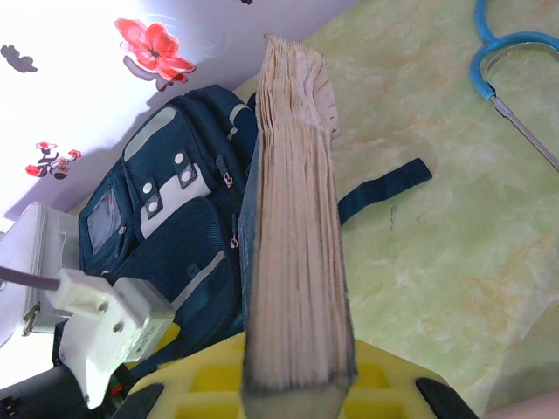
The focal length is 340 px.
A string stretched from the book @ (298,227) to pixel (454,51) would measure 14 inches.
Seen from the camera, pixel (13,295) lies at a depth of 20 inches.
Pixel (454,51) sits 13 inches from the camera.
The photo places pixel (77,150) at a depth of 23 inches.
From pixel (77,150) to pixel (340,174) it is 19 inches.
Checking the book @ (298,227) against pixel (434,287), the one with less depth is the book @ (298,227).
